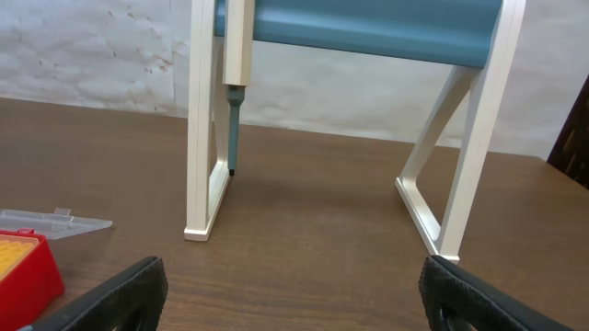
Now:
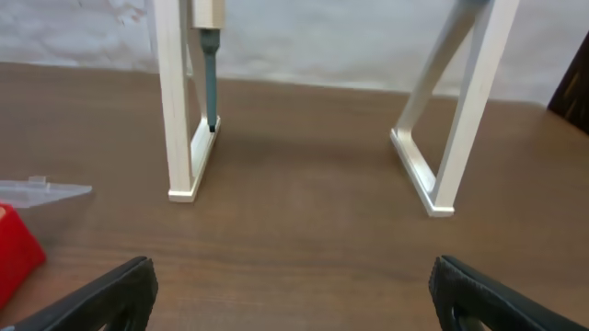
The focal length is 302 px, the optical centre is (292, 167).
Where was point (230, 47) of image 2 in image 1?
[248, 96]
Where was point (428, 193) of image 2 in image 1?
[433, 241]
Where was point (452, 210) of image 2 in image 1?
[457, 258]
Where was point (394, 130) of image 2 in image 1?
[399, 178]
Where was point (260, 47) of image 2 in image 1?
[274, 96]
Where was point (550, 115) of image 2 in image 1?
[550, 169]
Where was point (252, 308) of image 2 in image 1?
out of view
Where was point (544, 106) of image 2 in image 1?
[543, 160]
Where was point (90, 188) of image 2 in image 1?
[111, 222]
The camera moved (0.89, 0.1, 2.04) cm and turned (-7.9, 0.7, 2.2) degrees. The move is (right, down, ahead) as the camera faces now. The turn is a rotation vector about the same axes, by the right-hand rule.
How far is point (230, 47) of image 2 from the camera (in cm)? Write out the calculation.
Match in image 1: (248, 96)
Lens distortion: small
Without the rotation = (248, 96) rotated by (7.9, -0.7, -2.2) degrees = (239, 52)
Disparity in x = 239 - 230 = 9 px, too small to triangulate
Estimated depth ~ 56.2 cm
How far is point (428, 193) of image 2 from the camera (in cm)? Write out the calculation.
Match in image 1: (433, 241)
Lens distortion: small
Without the rotation = (433, 241) rotated by (7.9, -0.7, -2.2) degrees = (427, 193)
Disparity in x = 427 - 428 = -1 px, too small to triangulate
Estimated depth ~ 34.7 cm
